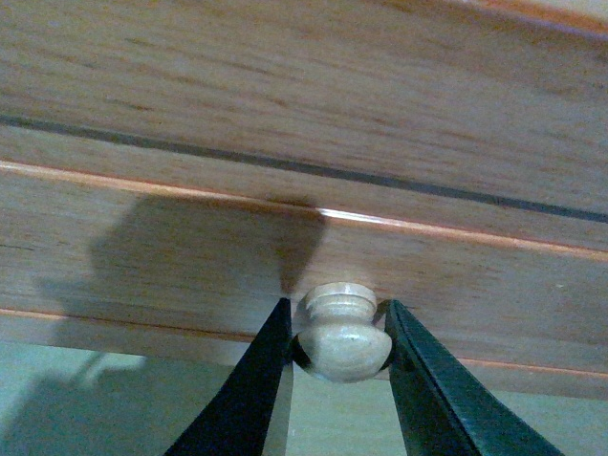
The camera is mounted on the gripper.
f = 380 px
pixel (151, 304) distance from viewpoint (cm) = 10.2
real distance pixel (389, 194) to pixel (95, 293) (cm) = 7.9
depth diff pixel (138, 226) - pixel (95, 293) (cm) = -2.5
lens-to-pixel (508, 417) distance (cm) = 6.1
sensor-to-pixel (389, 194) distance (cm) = 6.7
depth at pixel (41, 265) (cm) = 8.7
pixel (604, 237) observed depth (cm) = 7.6
